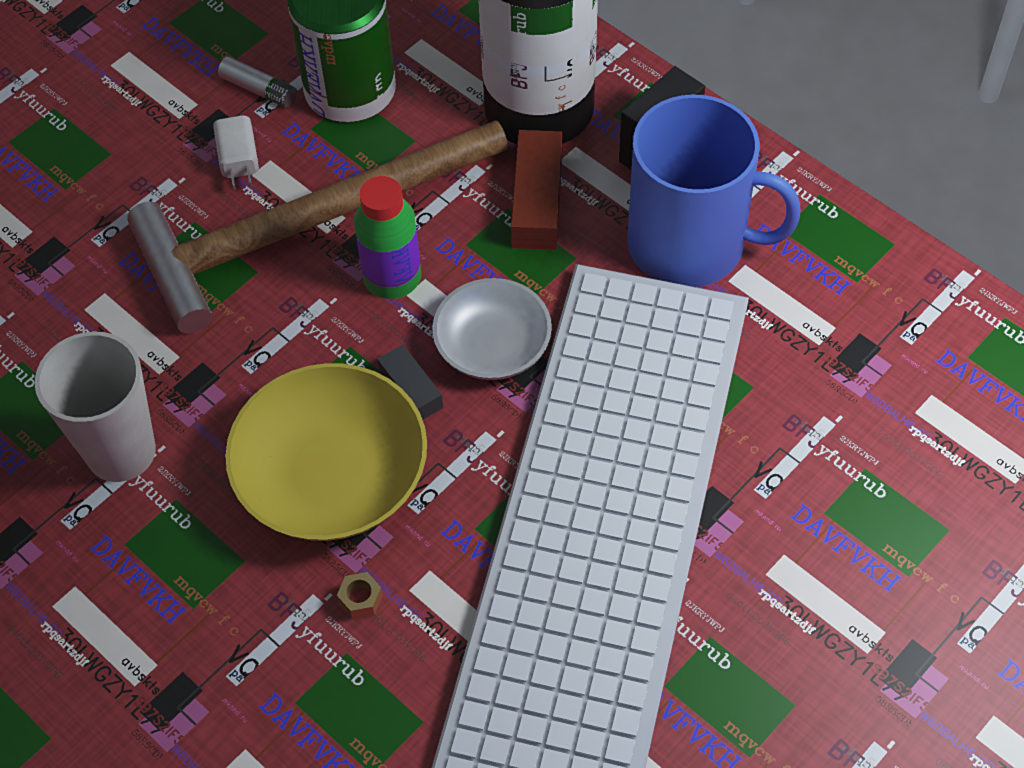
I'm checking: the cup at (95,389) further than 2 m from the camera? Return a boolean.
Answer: False
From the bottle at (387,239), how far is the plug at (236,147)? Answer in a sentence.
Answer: The estimated distance from the plug at (236,147) to the bottle at (387,239) is 0.2 m.
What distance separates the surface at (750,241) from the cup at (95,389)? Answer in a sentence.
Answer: Taking depth into account, the surface at (750,241) and the cup at (95,389) are 0.5 m apart.
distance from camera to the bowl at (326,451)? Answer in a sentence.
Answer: The depth at the bowl at (326,451) is 1.2 m.
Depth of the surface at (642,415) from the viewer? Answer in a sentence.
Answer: The range from the camera to the surface at (642,415) is 1.2 m.
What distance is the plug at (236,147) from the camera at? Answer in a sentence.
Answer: Seen from the camera, the plug at (236,147) lies at a depth of 1.3 m.
